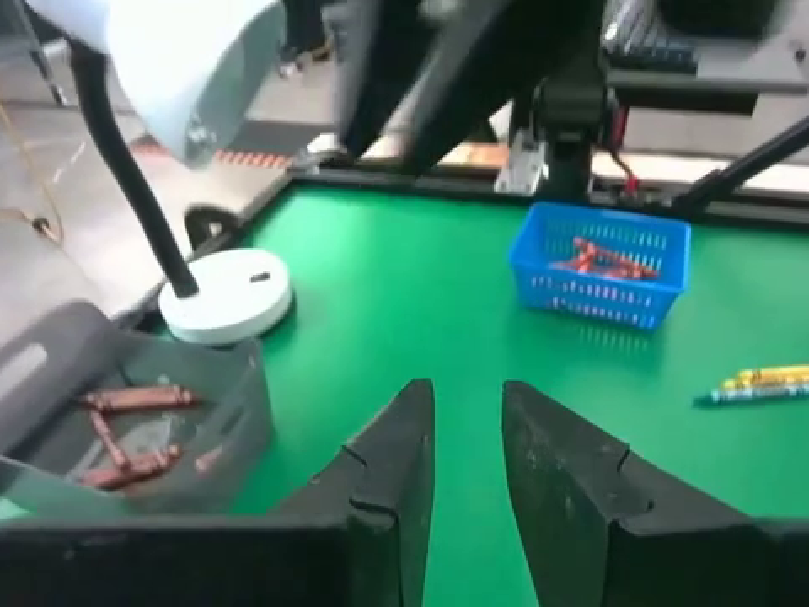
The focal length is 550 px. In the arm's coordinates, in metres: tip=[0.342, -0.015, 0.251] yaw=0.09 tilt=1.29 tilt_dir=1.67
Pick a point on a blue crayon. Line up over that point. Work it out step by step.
Blue crayon: at (791, 390)
Spot straight below the gripper: below the picture
Gap right in the picture ≈ 0.267 m
Gap up in the picture ≈ 0.224 m
Picture right, in the arm's axes = (cos(yaw), sin(yaw)) = (cos(0.09), sin(0.09)) = (0.996, 0.090)
Picture up, in the arm's axes = (-sin(yaw), cos(yaw)) = (-0.090, 0.996)
Move = gap right × picture right + gap up × picture up = 0.267 × (0.996, 0.090) + 0.224 × (-0.090, 0.996) = (0.246, 0.247) m
Goal = tip + move = (0.342, -0.015) + (0.246, 0.247) = (0.588, 0.232) m
Distance to move = √(0.246² + 0.247²) = 0.349 m
Lined up before the move (within 0.02 m)? 0.349 ≥ 0.02, so no
